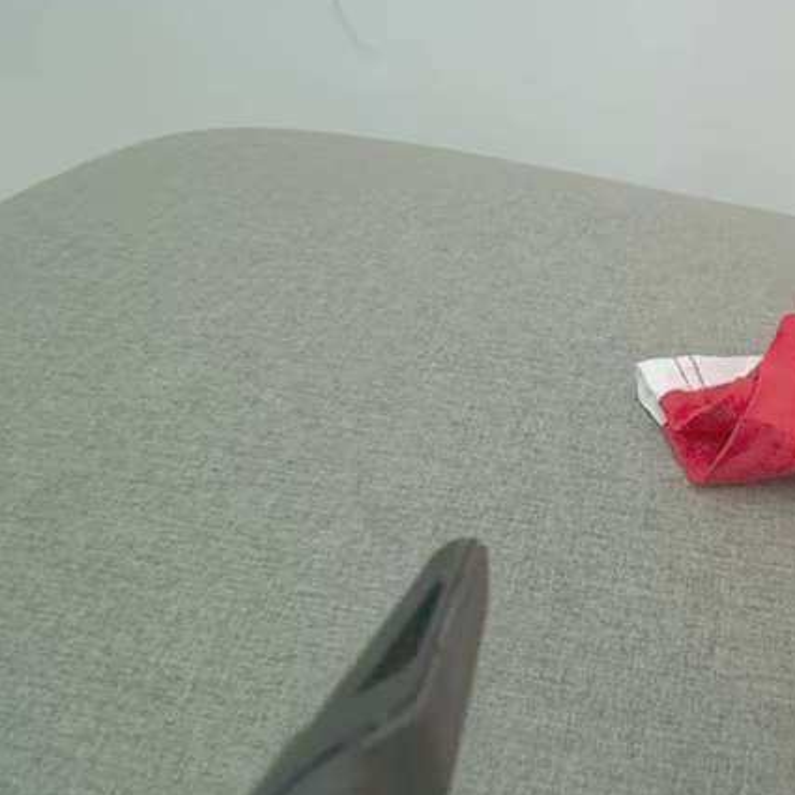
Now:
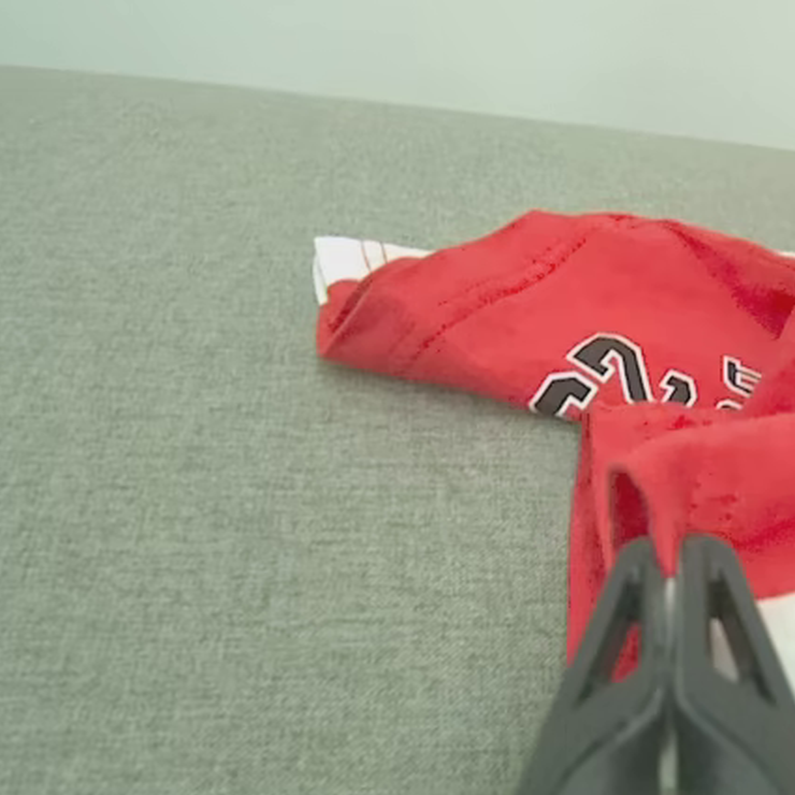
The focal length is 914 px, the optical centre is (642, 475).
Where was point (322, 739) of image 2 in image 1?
[761, 776]
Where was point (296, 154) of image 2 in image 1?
[697, 255]
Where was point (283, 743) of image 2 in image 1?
[731, 772]
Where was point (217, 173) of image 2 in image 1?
[639, 267]
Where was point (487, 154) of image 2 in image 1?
out of view
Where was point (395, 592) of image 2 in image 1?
out of view
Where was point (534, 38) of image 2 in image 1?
out of view
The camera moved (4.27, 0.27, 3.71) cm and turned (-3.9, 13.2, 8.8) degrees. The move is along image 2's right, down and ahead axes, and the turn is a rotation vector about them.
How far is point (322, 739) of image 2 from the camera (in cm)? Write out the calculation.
In image 1: (761, 776)
Lens distortion: small
With the camera's turn undone = (761, 776) rotated by (3.9, -13.2, -8.8) degrees = (589, 701)
Disparity in x = 589 - 322 = 267 px
Pixels from centre = 589 - 642 = -53 px
Depth = (focal length · move right - pixels from centre · move ahead) / disparity = (914 · 4.27 - (-53) · 3.71) / 267 = (3902.78 - (-196.63)) / 267 = 4099.41 / 267 = 15.4 cm
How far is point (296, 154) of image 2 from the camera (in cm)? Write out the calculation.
In image 1: (697, 255)
Lens distortion: small
With the camera's turn undone = (697, 255) rotated by (3.9, -13.2, -8.8) degrees = (444, 194)
Disparity in x = 444 - 296 = 148 px
Pixels from centre = 444 - 642 = -198 px
Depth = (focal length · move right - pixels from centre · move ahead) / disparity = (914 · 4.27 - (-198) · 3.71) / 148 = (3902.78 - (-734.58)) / 148 = 4637.36 / 148 = 31.3 cm
